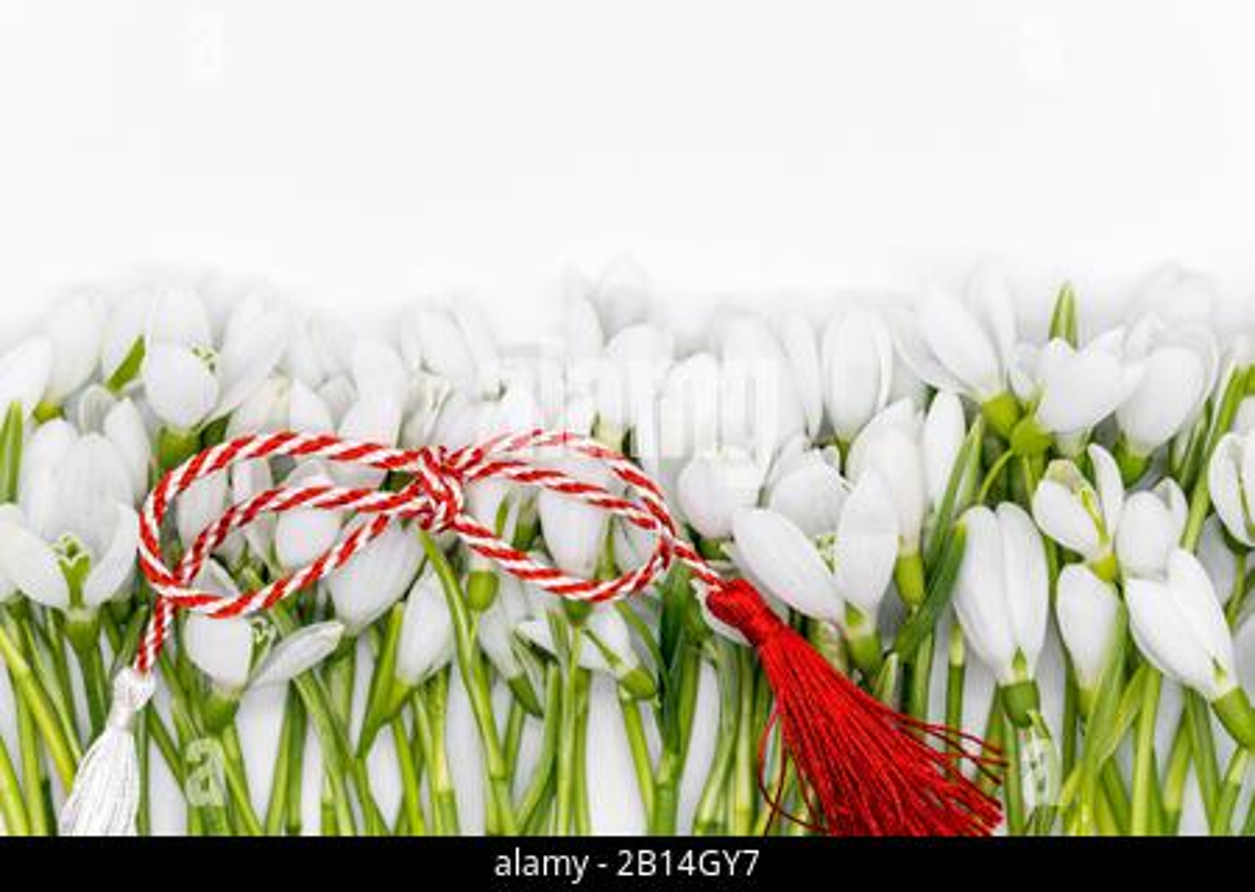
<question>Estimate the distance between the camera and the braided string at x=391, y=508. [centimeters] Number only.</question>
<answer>30.4</answer>
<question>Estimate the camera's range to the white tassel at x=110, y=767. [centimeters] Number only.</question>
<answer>30.1</answer>
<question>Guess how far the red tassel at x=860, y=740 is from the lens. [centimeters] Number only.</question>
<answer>29.9</answer>
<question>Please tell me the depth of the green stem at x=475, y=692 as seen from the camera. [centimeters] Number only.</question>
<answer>30.8</answer>
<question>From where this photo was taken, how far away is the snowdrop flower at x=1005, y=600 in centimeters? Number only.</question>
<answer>30.5</answer>
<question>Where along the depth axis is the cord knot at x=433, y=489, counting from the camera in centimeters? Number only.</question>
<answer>30.4</answer>
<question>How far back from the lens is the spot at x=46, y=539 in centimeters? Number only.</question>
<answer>30.6</answer>
